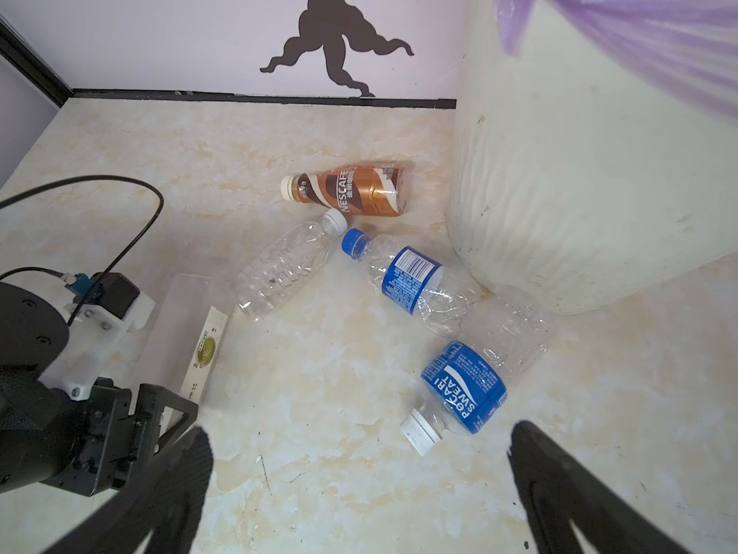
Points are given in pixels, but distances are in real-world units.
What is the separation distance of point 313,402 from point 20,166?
661mm

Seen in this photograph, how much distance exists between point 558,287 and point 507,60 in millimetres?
184

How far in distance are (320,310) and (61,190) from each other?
0.490m

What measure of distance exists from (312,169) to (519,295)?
1.028 feet

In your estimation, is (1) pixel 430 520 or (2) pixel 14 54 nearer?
(1) pixel 430 520

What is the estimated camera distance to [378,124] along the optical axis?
46.4 cm

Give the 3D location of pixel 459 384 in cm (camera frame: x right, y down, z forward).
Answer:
(7.4, 8.2, 26.2)

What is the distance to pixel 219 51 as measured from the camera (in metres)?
0.492

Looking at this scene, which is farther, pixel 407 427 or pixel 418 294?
pixel 418 294

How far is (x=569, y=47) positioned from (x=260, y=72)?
1.743 ft

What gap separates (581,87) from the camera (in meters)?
0.129

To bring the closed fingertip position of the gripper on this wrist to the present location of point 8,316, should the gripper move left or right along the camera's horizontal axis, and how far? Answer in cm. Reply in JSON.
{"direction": "left", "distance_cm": 18.8}

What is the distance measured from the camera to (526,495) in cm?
9.3

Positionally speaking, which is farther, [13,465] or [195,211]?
[195,211]

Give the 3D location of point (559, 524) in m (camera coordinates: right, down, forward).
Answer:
(0.047, 0.058, 0.082)

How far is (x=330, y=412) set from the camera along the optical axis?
32.5 centimetres

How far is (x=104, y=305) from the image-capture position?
0.824ft

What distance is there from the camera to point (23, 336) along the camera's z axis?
160mm

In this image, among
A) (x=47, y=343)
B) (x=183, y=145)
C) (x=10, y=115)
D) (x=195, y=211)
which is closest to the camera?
(x=47, y=343)

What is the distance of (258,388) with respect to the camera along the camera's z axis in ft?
1.118

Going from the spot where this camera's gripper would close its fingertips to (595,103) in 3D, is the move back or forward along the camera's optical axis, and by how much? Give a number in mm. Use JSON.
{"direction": "forward", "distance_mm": 33}

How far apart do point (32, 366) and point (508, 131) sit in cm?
28.3

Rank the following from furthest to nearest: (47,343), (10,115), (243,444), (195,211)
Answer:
(10,115) > (195,211) > (243,444) > (47,343)

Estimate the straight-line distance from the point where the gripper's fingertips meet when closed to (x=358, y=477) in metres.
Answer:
0.244

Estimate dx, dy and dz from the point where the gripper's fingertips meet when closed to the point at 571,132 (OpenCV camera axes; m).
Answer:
(0.099, -0.110, 0.050)

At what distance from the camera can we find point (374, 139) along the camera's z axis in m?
0.454

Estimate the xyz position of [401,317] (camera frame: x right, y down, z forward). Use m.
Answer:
(0.036, 0.041, 0.353)
